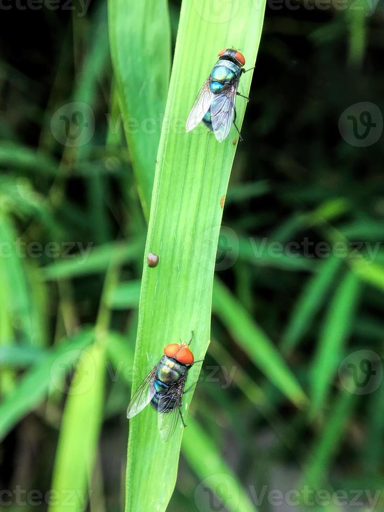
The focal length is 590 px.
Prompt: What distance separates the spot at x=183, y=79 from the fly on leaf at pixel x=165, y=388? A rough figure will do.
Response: Around 4 centimeters.

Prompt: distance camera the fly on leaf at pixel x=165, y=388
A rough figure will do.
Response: Around 7 centimeters.

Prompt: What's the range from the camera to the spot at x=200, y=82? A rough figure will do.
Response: Around 6 centimeters.

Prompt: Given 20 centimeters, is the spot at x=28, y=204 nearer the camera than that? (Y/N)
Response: Y.

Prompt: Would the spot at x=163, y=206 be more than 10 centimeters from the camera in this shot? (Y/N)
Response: N.

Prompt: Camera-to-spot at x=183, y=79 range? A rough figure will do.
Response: Around 6 centimeters.

